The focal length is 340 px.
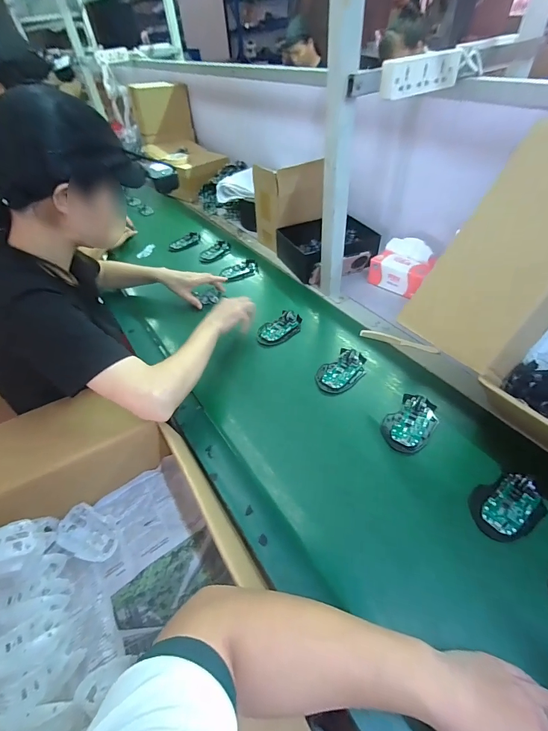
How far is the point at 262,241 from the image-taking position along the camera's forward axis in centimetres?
107.4

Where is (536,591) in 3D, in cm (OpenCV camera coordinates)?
(31.5, 27.1, 40.8)

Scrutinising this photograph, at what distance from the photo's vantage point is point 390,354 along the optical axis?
707 millimetres

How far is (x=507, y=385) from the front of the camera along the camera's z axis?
58.3 centimetres

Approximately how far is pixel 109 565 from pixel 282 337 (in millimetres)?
522

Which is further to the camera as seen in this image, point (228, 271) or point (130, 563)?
point (228, 271)

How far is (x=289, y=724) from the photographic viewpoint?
352mm

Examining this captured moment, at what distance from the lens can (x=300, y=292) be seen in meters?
0.886

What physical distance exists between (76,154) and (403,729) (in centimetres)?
82.9

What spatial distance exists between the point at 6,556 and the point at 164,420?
269 millimetres

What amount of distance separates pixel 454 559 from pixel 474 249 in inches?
17.11

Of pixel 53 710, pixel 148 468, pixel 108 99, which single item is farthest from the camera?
pixel 108 99

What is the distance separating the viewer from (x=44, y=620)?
17.91 inches

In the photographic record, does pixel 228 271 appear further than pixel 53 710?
Yes

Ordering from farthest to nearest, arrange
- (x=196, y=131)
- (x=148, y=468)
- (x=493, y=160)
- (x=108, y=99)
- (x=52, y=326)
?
(x=108, y=99) → (x=196, y=131) → (x=493, y=160) → (x=148, y=468) → (x=52, y=326)

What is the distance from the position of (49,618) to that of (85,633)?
5.7cm

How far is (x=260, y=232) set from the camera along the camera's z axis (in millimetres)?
1063

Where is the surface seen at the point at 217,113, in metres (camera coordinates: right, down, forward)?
(-0.249, -1.114, 1.503)

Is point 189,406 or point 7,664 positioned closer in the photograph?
point 7,664

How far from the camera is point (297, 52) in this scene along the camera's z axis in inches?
79.30

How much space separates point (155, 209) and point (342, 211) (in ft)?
2.969

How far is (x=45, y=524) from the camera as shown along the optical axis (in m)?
0.553

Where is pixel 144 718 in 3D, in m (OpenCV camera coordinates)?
(-0.080, 0.217, 0.209)
